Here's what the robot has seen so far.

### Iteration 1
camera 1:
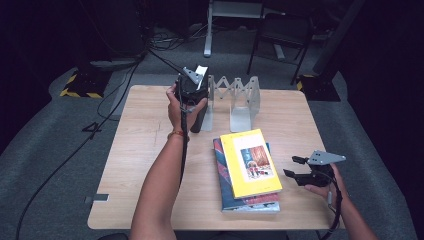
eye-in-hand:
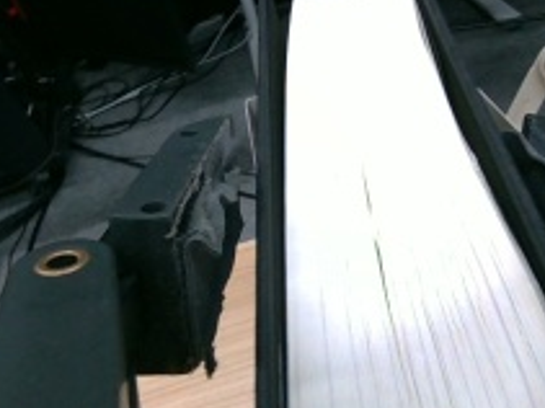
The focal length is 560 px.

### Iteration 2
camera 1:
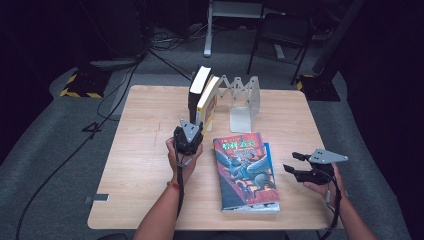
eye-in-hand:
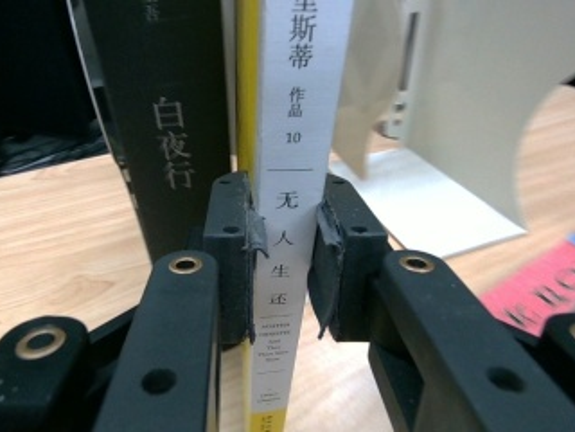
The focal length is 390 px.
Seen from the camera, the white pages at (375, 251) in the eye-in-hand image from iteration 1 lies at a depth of 8.6 cm.
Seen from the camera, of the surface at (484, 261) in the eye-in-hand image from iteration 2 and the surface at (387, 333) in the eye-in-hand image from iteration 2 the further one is the surface at (484, 261) in the eye-in-hand image from iteration 2.
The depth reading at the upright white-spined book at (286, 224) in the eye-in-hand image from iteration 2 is 9.4 cm.
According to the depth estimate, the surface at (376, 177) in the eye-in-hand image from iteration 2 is 33.5 cm from the camera.
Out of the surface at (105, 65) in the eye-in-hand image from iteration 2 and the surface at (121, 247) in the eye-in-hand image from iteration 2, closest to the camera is the surface at (105, 65) in the eye-in-hand image from iteration 2.
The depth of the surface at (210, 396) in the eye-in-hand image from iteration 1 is 31.0 cm.
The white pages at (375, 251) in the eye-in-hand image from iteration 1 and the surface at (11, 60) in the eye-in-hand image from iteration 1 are 168.0 cm apart.
